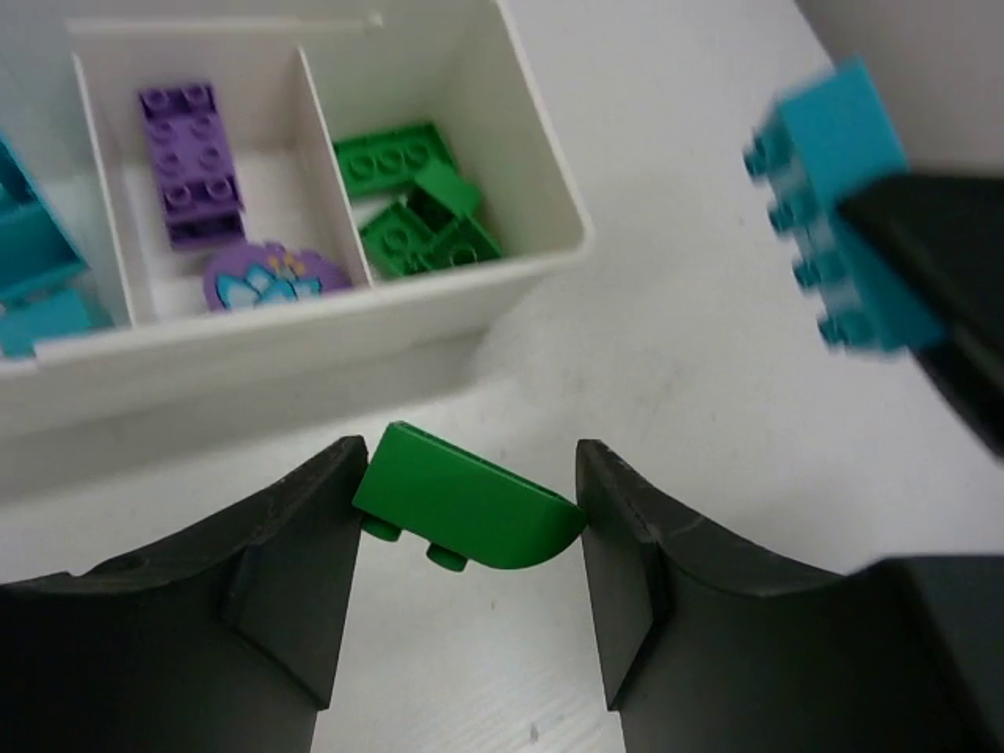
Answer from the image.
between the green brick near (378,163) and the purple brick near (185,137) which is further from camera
The green brick
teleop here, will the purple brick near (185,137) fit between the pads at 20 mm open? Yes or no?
No
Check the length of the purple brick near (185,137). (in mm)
69 mm
